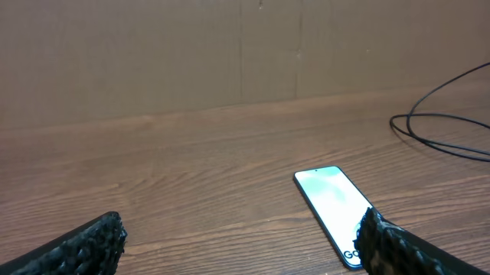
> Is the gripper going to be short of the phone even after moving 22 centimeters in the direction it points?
no
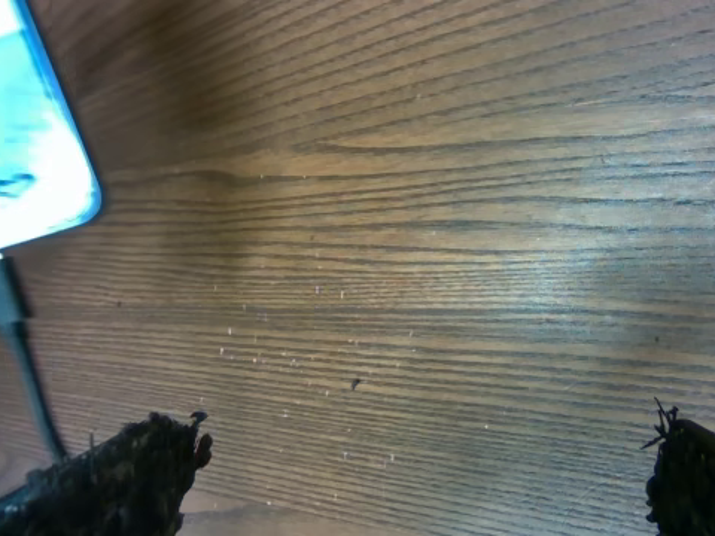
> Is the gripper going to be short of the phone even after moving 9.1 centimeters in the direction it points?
no
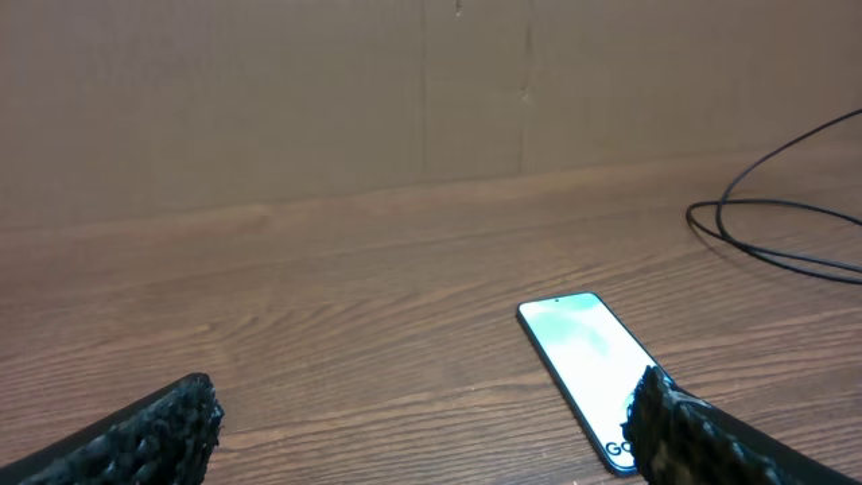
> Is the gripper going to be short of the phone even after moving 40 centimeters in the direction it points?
no
